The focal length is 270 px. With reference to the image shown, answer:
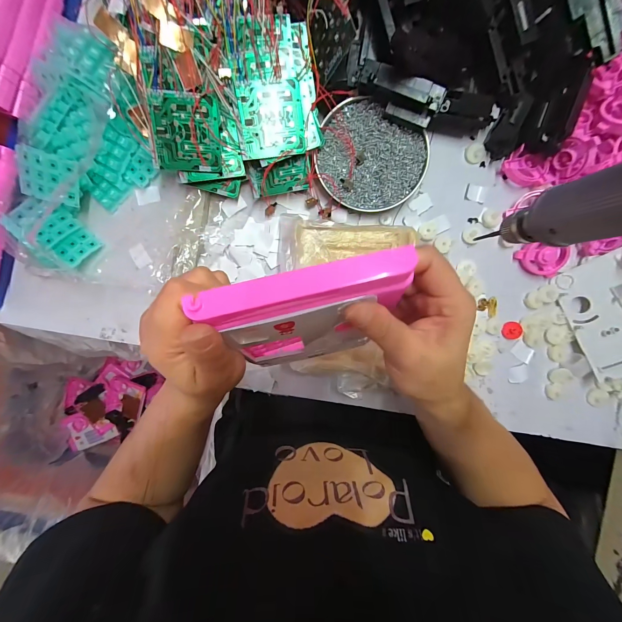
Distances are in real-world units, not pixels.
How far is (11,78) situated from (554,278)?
683 mm

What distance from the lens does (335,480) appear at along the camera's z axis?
0.759ft

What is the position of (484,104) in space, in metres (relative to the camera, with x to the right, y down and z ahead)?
(0.209, -0.249, 0.328)

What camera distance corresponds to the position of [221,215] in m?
0.353

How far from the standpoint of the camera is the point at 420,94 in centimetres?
28.9

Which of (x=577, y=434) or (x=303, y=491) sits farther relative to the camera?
(x=577, y=434)

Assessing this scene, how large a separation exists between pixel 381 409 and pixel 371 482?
0.146m

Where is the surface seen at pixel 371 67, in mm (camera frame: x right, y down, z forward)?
(65, -265, 296)

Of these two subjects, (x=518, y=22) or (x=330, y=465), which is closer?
(x=330, y=465)

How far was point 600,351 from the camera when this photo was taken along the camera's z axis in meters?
0.338

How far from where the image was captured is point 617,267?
33.4cm

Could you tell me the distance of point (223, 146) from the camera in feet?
1.010

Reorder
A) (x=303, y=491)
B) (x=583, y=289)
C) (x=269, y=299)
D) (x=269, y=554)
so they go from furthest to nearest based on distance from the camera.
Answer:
(x=583, y=289), (x=303, y=491), (x=269, y=554), (x=269, y=299)

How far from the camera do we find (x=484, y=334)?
35.5 centimetres

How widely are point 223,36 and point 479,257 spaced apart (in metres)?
0.382

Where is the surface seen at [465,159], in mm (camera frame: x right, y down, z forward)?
(200, -196, 352)

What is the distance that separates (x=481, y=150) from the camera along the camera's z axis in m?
0.347

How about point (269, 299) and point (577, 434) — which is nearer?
point (269, 299)

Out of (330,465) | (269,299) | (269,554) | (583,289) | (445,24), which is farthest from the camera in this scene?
(583,289)

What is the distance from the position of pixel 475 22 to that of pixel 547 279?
0.303 metres

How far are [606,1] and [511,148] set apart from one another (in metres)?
0.130

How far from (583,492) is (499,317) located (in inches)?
23.32

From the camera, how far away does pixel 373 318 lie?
16.4 centimetres
